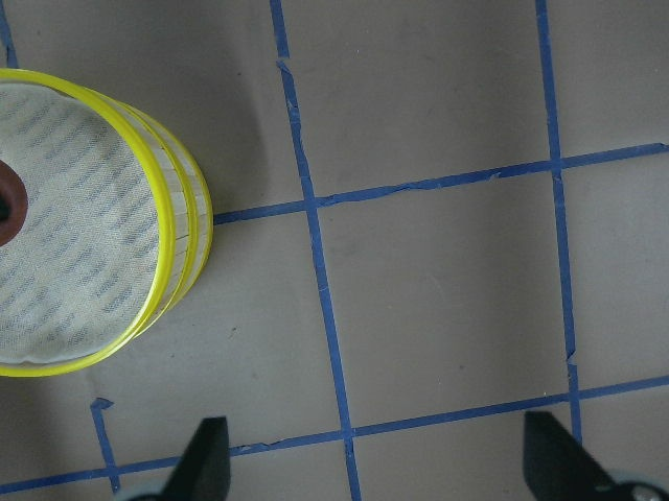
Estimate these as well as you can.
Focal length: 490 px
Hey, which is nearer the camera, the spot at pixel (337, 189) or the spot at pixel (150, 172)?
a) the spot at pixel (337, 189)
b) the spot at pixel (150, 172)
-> b
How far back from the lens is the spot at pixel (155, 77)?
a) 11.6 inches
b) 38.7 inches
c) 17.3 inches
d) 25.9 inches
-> c
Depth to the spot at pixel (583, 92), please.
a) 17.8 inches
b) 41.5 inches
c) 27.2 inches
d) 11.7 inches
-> a
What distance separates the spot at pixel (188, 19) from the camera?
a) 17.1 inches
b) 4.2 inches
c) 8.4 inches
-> a
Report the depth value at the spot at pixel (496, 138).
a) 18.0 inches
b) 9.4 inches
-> a
